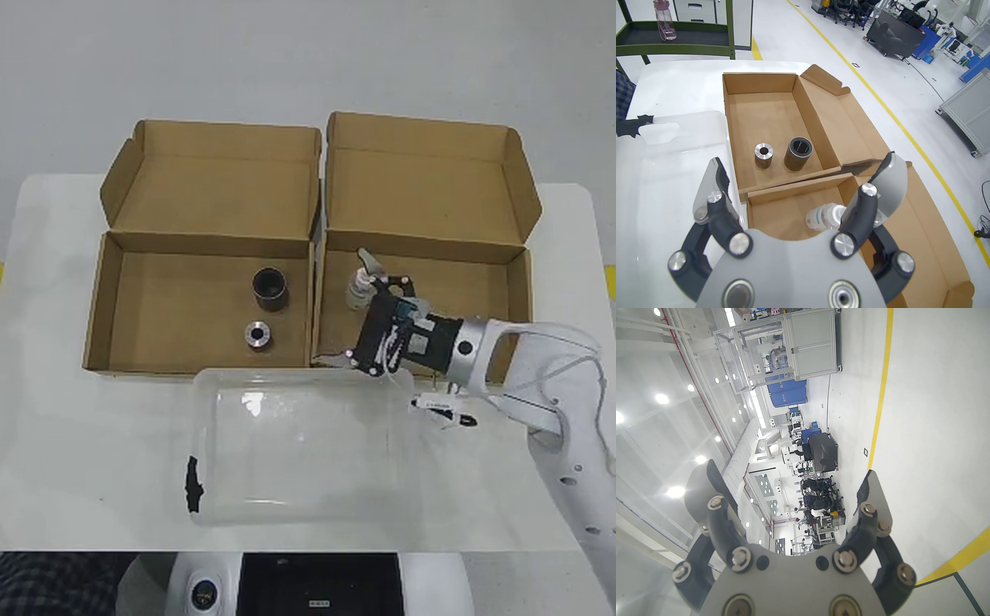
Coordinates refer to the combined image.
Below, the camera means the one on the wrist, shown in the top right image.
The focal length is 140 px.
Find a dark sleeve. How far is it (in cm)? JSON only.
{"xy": [797, 158], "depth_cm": 28.5}
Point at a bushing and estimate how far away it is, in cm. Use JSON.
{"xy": [763, 156], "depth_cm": 28.7}
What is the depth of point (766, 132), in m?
0.38
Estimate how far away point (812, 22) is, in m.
2.83
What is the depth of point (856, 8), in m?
3.24
